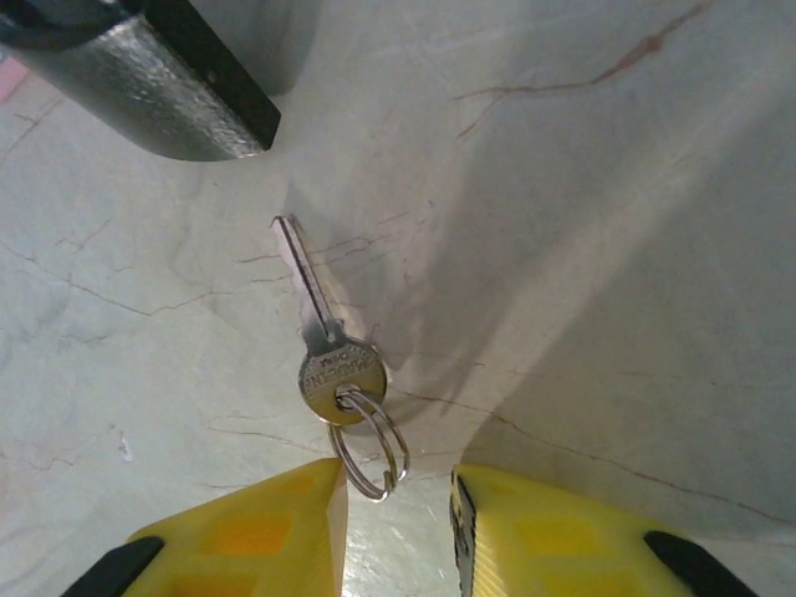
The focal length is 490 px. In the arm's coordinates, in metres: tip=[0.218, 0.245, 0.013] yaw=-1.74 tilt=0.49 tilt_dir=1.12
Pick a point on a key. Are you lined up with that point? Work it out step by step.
Key: pixel (341, 363)
Where the gripper would land: (408, 472)
Gap right in the image ≈ -0.012 m
Gap up in the image ≈ 0.023 m
Image right, in the arm's axes = (cos(yaw), sin(yaw)) = (cos(-1.74), sin(-1.74)) = (-0.168, -0.986)
Image up, in the arm's axes = (-sin(yaw), cos(yaw)) = (0.986, -0.168)
Move = gap right * image right + gap up * image up = -0.012 * (-0.168, -0.986) + 0.023 * (0.986, -0.168) = (0.025, 0.008) m
Goal = tip + move = (0.218, 0.245) + (0.025, 0.008) = (0.243, 0.253) m
Length of the move = sqrt(0.025^2 + 0.008^2) = 0.026 m
Lined up (within 0.02 m)? 0.026 >= 0.02, so no
